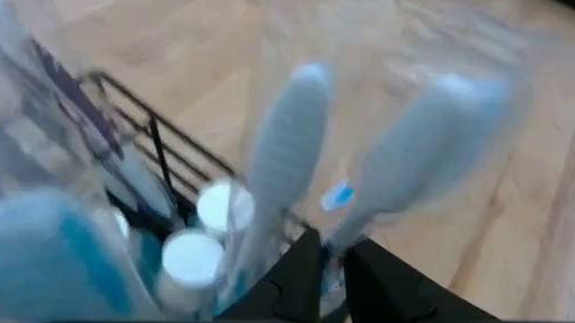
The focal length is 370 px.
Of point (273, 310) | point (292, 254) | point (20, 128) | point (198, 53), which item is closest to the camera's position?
point (273, 310)

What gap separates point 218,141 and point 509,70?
30.4cm

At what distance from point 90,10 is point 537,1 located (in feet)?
1.643

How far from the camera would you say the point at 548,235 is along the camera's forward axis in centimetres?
26.7

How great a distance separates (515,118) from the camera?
332 mm

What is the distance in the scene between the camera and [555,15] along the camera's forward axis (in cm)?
43.9

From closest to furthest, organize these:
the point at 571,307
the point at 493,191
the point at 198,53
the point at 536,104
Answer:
the point at 571,307
the point at 493,191
the point at 198,53
the point at 536,104

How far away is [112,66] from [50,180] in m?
0.177

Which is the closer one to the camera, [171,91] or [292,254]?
[292,254]

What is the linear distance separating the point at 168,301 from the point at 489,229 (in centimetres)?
23.2

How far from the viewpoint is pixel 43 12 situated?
314mm

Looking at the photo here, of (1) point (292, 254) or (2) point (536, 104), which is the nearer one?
(1) point (292, 254)

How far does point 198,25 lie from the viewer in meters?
0.336

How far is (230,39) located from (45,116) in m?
0.212

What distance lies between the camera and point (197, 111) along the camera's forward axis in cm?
28.3

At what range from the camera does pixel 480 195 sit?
10.93 inches

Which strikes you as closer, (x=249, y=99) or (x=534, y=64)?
(x=249, y=99)

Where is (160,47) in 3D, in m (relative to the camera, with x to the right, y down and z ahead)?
(-0.107, -0.096, 0.314)

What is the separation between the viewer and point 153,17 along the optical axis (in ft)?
1.093

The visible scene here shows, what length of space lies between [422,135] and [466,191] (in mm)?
222

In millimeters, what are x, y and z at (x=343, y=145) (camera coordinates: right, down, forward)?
(45, -12, 292)

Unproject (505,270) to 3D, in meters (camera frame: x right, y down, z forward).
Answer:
(0.152, 0.076, 0.245)

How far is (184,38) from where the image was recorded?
0.324m
